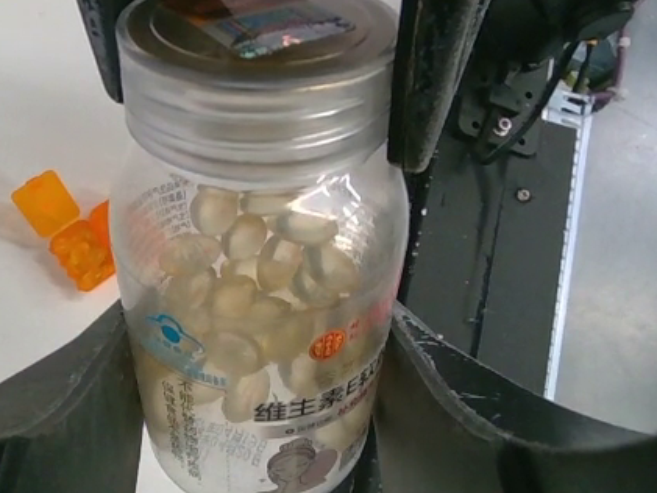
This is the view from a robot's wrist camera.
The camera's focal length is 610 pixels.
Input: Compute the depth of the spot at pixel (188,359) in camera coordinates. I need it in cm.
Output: 10.0 cm
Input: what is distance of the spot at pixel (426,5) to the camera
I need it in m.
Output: 0.075 m
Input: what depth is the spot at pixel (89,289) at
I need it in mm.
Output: 359 mm
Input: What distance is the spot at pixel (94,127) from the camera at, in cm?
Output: 39.0 cm
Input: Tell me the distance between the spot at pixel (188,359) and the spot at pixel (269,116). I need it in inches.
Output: 1.8 in
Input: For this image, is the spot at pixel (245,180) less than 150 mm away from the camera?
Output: yes
